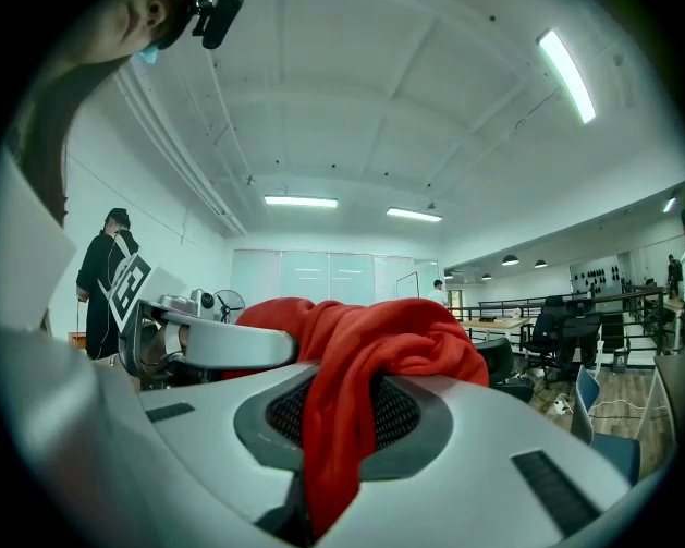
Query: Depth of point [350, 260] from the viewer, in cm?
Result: 409.5 centimetres
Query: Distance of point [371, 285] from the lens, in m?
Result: 4.093 metres
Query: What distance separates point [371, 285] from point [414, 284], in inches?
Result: 50.5 inches
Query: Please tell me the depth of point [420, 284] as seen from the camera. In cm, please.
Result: 438.3 centimetres
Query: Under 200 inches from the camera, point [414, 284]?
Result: Yes
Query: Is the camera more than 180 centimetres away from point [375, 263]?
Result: Yes
